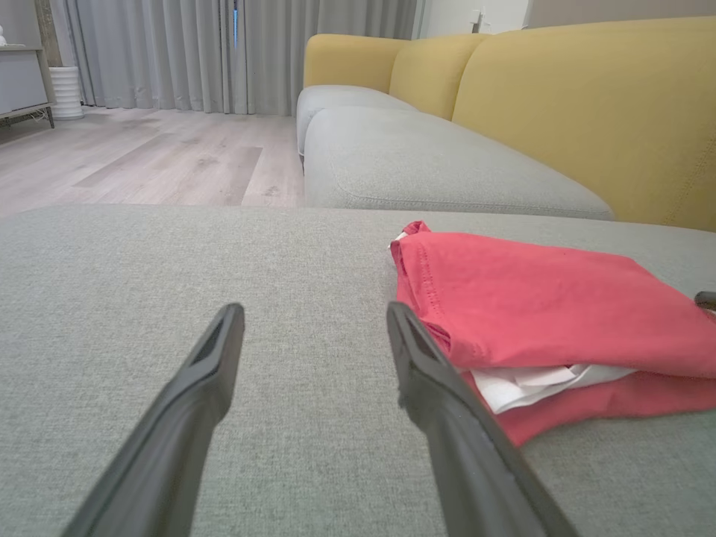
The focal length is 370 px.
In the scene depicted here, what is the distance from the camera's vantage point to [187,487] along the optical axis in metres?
0.06

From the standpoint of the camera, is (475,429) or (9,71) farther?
(9,71)

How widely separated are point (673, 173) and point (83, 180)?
6.282 ft

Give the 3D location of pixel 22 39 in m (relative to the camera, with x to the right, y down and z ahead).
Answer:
(-2.298, -1.600, 2.208)

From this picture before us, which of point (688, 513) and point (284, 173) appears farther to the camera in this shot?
point (284, 173)

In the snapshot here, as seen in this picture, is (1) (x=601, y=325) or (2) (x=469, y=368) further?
(1) (x=601, y=325)

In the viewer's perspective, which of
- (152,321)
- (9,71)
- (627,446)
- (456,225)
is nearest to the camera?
(627,446)

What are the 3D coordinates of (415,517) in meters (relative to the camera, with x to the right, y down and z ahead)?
(0.024, 0.105, 0.150)

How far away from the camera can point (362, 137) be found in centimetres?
90.6

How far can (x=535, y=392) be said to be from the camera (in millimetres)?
181

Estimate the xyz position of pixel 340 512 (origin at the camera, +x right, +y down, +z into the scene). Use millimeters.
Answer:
(-7, 102, 147)

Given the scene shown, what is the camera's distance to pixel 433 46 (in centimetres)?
185.0

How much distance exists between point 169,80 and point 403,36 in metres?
2.10

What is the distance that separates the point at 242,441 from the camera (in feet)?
0.53

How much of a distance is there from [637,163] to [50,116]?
308.3 cm

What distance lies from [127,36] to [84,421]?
3.88 m

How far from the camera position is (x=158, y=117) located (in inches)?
110.62

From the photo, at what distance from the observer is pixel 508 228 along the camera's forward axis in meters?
0.43

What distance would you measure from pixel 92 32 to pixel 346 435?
404.3 centimetres

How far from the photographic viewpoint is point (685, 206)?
68.4 cm

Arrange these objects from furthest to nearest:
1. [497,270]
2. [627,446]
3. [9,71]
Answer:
[9,71]
[497,270]
[627,446]

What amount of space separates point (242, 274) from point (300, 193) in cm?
137.6

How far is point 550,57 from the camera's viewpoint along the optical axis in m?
1.03
